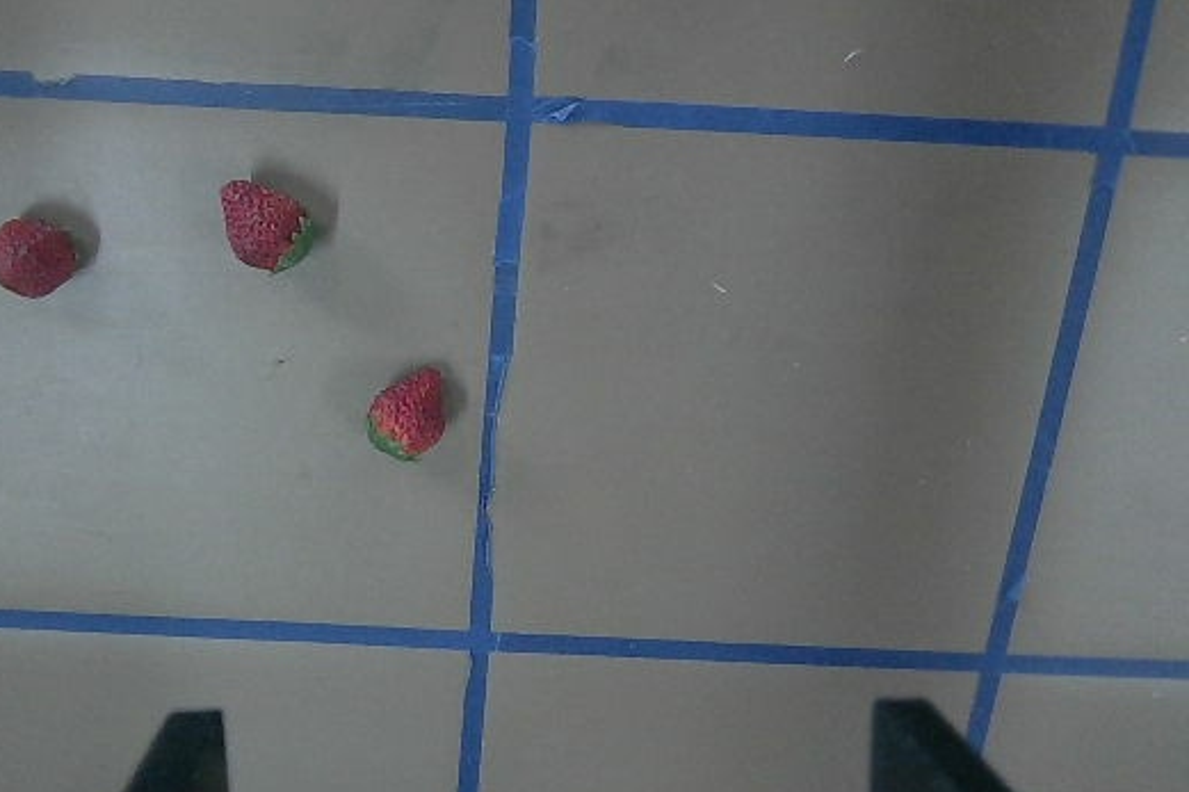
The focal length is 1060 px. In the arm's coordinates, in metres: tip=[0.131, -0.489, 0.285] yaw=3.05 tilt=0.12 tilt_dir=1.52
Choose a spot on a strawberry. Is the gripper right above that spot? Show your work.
Strawberry: at (268, 229)
Spot straight below the gripper: (493, 331)
Gap right in the image ≈ -0.085 m
Gap up in the image ≈ 0.048 m
Image right, in the arm's axes = (cos(yaw), sin(yaw)) = (cos(3.05), sin(3.05)) = (-0.996, 0.091)
Image up, in the arm's axes = (-sin(yaw), cos(yaw)) = (-0.091, -0.996)
Move = gap right × image right + gap up × image up = -0.085 × (-0.996, 0.091) + 0.048 × (-0.091, -0.996) = (0.080, -0.056) m
New position = tip + move = (0.131, -0.489) + (0.080, -0.056) = (0.211, -0.545) m
Length of the move = √(0.080² + (-0.056)²) = 0.098 m
Lined up (within 0.02 m)? 0.098 ≥ 0.02, so no
